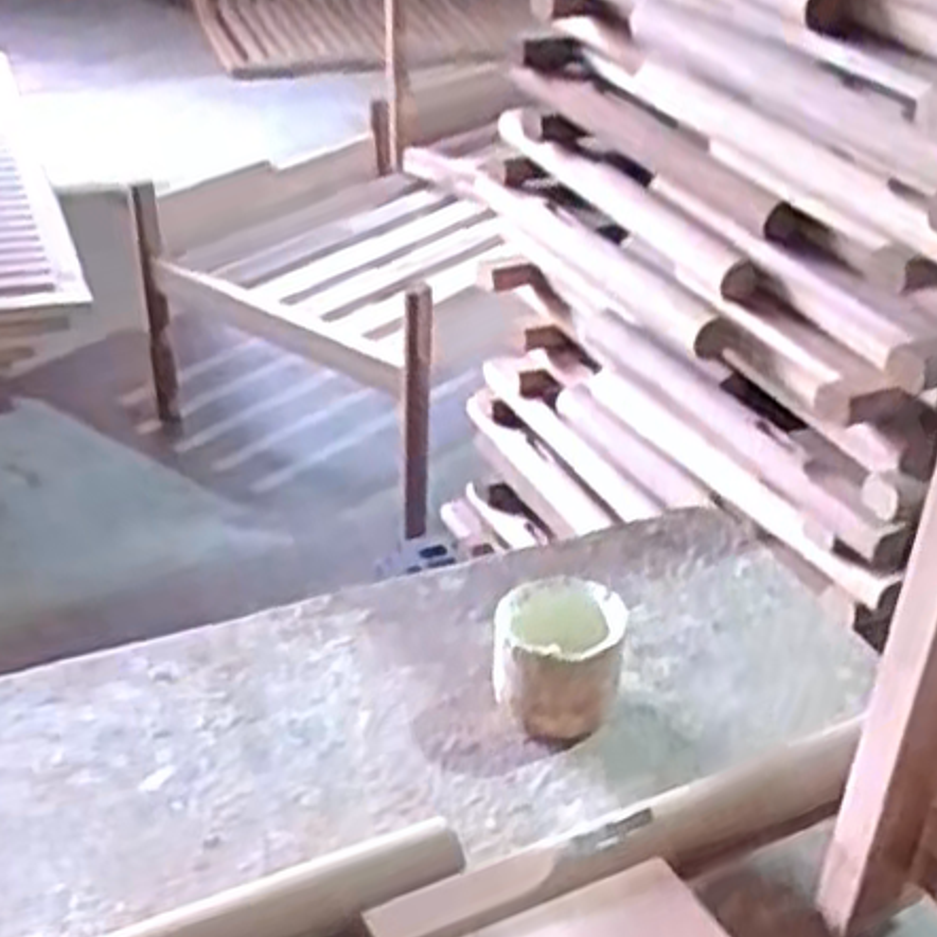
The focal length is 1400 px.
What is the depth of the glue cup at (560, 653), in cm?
96.8
